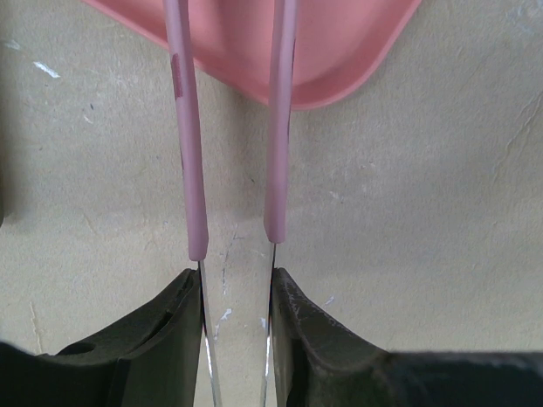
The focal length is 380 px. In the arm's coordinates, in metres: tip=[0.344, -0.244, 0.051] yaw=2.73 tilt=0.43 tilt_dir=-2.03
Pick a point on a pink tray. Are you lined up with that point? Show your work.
Pink tray: pixel (350, 30)
Going straight down, the gripper lands at: (239, 236)
Error right in the picture ~ 0.043 m
Error up in the picture ~ 0.090 m
Picture right, in the arm's axes = (cos(yaw), sin(yaw)) = (cos(2.73), sin(2.73)) = (-0.916, 0.400)
Picture up, in the arm's axes = (-sin(yaw), cos(yaw)) = (-0.400, -0.916)
Move = error right * picture right + error up * picture up = 0.043 * (-0.916, 0.400) + 0.090 * (-0.400, -0.916) = (-0.075, -0.065) m
Goal = tip + move = (0.344, -0.244) + (-0.075, -0.065) = (0.269, -0.309) m
Length of the move = sqrt((-0.075)**2 + (-0.065)**2) = 0.099 m
Lined up (within 0.02 m)? 0.099 >= 0.02, so no
